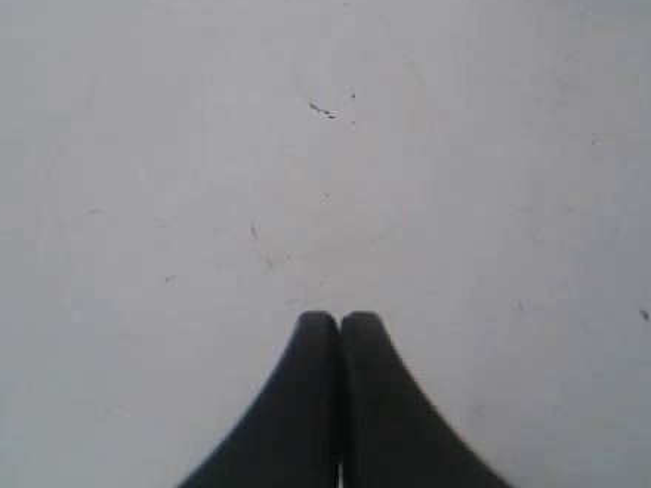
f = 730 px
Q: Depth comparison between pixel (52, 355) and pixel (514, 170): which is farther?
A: pixel (514, 170)
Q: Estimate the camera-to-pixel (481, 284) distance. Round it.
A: 11 in
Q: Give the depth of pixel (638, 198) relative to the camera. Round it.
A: 12 in
